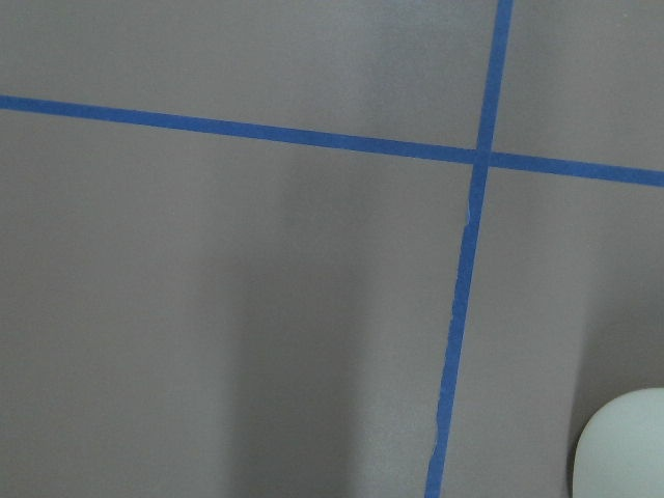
- Need depth of the point at (644, 217) from the camera. Tell me briefly.
- It's about 312 mm away.
- Need depth of the point at (92, 104) from the camera. Tell me briefly.
- It's about 353 mm away.
- Need depth of the point at (525, 436) from the camera. Tell me briefly.
- It's about 320 mm away.
